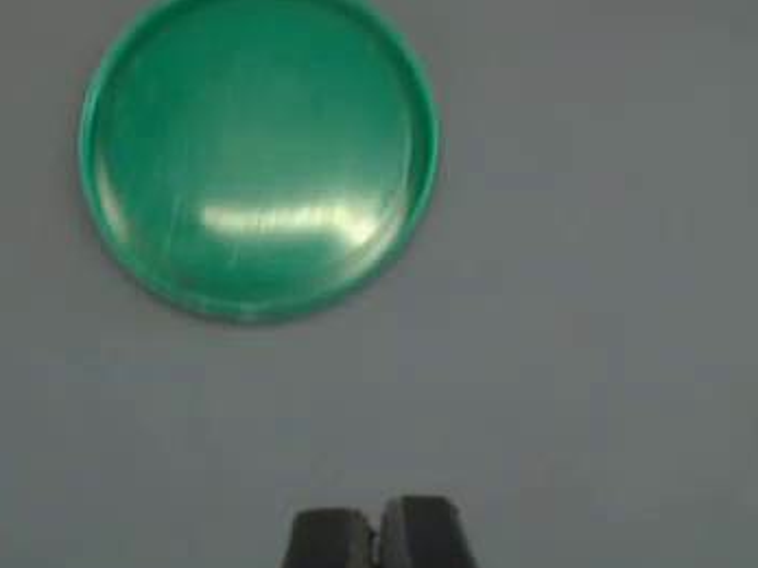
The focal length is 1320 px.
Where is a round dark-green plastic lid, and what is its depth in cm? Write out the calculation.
Location: (258, 121)
Endpoints: (81, 147), (435, 147)
Size in the image = 435 − 81 = 354 px
True size ≈ 8.8 cm
Distance = focal length × true size ÷ size in the image = 1320 × 8.8 ÷ 354 = 32.8 cm
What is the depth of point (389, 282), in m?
0.321
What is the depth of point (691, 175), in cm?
32.2
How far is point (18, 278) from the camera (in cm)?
32.8
